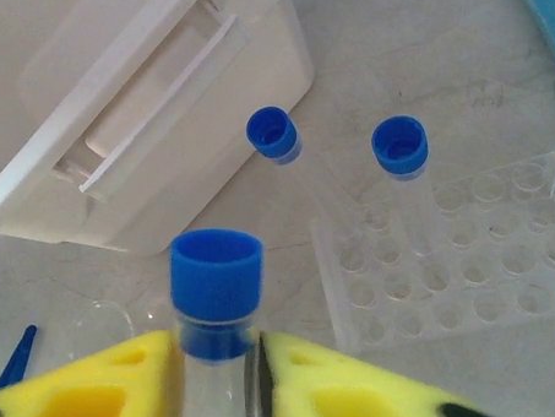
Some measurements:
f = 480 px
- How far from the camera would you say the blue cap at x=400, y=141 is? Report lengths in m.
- The camera sees the blue cap at x=400, y=141 at a depth of 0.143 m.
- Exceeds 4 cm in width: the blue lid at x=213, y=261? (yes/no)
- No.
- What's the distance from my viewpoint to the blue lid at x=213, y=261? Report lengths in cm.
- The estimated depth of the blue lid at x=213, y=261 from the camera is 8.1 cm.
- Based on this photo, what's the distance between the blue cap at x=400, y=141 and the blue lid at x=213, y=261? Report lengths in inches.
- Measured point to point, the blue cap at x=400, y=141 and the blue lid at x=213, y=261 are 3.4 in apart.
